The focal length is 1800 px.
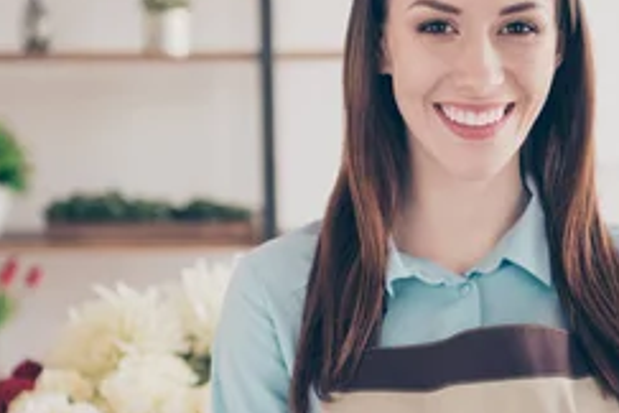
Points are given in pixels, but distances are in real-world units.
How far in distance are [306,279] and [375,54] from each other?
0.65ft

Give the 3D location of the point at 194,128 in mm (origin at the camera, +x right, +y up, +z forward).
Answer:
(-282, 190, 4455)

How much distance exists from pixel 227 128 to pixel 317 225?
114 inches

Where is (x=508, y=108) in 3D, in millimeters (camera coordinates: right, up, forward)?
(165, 82, 1500)

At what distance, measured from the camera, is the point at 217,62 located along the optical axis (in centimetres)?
443

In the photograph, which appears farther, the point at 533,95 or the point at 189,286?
the point at 189,286

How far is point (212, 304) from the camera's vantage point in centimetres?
190

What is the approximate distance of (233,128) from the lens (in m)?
4.46

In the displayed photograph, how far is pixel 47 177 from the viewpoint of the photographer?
4471 millimetres

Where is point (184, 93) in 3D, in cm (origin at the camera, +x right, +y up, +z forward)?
(-31, 28, 445)

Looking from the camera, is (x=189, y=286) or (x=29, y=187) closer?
(x=189, y=286)

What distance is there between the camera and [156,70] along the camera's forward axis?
4457mm

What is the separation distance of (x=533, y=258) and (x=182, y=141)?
9.77 ft

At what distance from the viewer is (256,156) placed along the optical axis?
4.46 metres

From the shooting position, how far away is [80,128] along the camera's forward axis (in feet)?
14.6

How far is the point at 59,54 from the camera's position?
163 inches

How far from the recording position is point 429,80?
1480 millimetres

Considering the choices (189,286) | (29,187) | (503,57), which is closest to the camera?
(503,57)

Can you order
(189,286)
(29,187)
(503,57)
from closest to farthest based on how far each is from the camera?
(503,57), (189,286), (29,187)

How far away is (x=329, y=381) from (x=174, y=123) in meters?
3.02

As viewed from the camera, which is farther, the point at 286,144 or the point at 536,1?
the point at 286,144

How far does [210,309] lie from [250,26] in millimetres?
2617

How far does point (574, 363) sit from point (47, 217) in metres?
2.89
